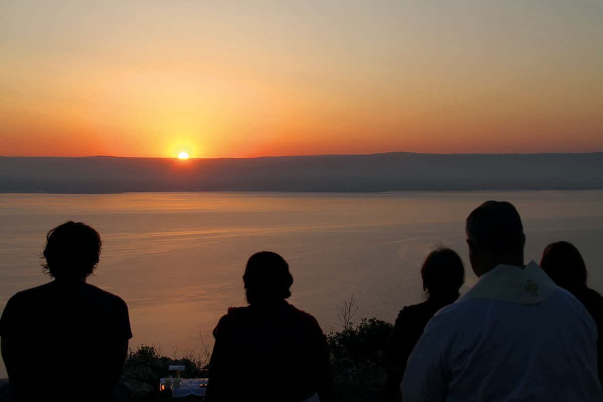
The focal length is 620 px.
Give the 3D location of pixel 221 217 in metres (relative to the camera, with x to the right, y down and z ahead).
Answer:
(-6.25, 1.27, 48.38)

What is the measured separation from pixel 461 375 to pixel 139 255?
25.2 metres

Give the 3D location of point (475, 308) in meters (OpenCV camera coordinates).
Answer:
(0.48, 0.30, 1.71)

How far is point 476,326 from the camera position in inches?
66.7

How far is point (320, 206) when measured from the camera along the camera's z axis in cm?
6253

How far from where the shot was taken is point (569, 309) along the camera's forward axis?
176 centimetres

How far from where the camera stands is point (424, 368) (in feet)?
5.74

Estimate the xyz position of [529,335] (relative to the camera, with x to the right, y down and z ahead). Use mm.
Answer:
(621, 368, 1691)

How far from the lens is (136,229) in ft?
121

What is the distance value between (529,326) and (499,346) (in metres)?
0.10

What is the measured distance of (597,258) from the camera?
2247 cm

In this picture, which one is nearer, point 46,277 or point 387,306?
point 387,306

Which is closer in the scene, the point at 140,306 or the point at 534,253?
the point at 140,306

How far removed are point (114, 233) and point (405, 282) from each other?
2031 cm

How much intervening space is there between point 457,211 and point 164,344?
4094 centimetres

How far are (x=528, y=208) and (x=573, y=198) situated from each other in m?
27.1

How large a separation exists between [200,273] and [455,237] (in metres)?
14.4

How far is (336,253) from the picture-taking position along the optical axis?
26234mm

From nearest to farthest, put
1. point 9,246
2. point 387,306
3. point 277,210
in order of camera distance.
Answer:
1. point 387,306
2. point 9,246
3. point 277,210

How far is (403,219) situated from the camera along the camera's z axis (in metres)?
43.5

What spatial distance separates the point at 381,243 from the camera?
29.6 m

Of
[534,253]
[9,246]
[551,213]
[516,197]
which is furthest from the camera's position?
[516,197]

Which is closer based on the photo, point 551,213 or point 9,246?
point 9,246
